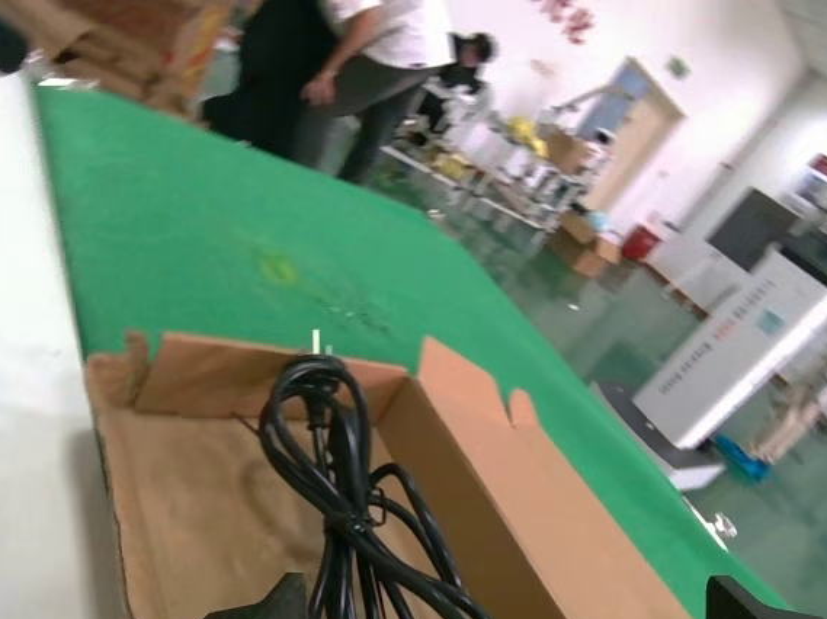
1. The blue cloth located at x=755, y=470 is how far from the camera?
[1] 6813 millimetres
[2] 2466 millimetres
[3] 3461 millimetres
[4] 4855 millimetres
3
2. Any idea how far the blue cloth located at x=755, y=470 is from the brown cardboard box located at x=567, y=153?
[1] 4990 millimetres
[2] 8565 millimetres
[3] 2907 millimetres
3
